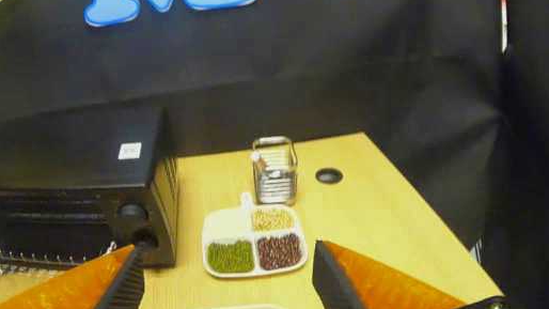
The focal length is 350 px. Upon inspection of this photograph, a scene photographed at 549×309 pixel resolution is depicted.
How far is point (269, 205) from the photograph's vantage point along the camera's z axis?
2.117ft

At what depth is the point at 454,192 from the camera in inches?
35.33

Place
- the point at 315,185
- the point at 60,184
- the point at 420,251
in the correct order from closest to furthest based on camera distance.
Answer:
the point at 60,184
the point at 420,251
the point at 315,185

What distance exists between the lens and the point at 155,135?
0.527 m

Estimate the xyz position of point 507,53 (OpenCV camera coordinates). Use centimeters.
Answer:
(62.5, -25.8, 70.3)

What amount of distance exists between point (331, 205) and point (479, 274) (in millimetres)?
332

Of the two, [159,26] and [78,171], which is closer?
[78,171]

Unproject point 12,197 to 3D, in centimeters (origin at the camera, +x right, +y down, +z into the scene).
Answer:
(-37.5, 8.9, 39.0)

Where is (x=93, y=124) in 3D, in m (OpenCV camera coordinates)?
(-0.324, -0.054, 0.553)

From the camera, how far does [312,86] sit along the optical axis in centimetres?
76.1

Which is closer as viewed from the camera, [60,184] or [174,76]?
[60,184]

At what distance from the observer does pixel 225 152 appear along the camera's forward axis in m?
0.816

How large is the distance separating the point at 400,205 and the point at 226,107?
0.443 meters

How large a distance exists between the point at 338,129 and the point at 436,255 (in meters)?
0.436

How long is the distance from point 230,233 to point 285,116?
1.136 ft

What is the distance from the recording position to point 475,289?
43.8 centimetres

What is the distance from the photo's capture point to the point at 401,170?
89.6cm

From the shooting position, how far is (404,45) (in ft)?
2.442

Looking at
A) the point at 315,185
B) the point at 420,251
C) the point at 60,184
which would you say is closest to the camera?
the point at 60,184

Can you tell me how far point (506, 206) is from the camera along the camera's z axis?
2.585 feet

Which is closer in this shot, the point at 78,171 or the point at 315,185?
the point at 78,171

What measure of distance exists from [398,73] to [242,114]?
402 millimetres

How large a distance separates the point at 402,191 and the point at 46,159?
2.215 feet
